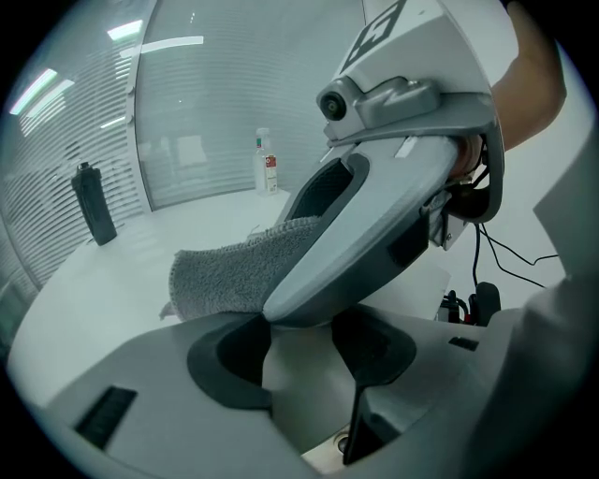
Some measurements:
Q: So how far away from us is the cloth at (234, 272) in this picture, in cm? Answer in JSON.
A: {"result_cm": 6.5}
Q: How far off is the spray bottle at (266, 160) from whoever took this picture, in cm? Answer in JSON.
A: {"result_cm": 38.9}
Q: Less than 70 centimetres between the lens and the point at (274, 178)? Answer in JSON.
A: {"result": true}
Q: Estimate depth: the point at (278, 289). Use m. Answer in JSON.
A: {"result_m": 0.064}
